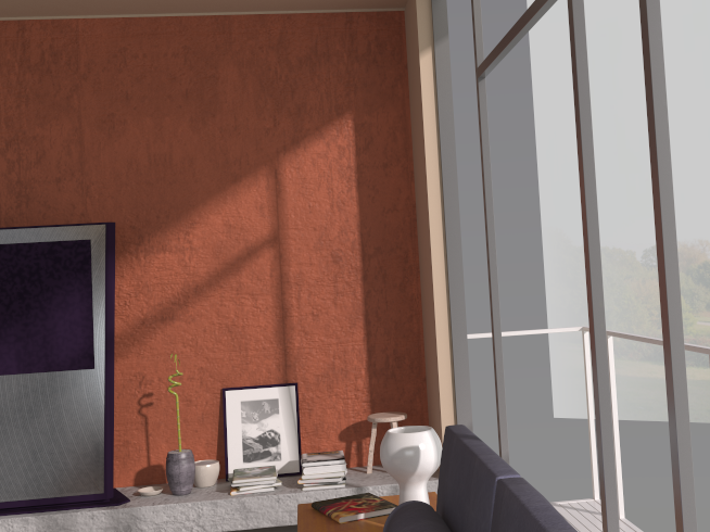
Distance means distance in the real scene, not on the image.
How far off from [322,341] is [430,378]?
0.72 meters

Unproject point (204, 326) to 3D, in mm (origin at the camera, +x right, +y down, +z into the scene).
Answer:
(-921, 368, 6032)

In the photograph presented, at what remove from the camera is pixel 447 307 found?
5535 millimetres

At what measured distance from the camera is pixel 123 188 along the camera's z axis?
6.01 metres

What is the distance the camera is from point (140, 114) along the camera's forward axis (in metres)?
6.02

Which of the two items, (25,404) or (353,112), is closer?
(25,404)

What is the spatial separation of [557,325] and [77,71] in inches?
737

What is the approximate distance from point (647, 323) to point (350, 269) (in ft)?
56.8

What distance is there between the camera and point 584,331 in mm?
5577

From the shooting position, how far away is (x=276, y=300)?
606cm

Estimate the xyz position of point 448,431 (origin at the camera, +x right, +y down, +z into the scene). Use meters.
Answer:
(0.30, 0.53, 3.10)

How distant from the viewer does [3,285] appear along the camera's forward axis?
556 centimetres

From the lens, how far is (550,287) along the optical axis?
76.7 ft

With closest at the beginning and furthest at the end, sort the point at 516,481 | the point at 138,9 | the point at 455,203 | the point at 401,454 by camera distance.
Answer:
the point at 516,481 → the point at 401,454 → the point at 455,203 → the point at 138,9

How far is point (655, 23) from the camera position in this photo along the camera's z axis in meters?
2.34

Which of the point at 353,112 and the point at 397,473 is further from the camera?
the point at 353,112

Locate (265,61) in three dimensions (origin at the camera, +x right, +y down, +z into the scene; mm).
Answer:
(-562, -1288, 6069)

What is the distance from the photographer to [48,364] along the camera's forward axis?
5.54 meters

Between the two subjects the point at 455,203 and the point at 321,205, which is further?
the point at 321,205

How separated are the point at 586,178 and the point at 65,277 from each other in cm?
361

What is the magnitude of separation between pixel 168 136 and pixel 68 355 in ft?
4.79

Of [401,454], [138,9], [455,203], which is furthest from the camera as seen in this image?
[138,9]

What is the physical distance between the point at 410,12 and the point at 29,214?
2615mm
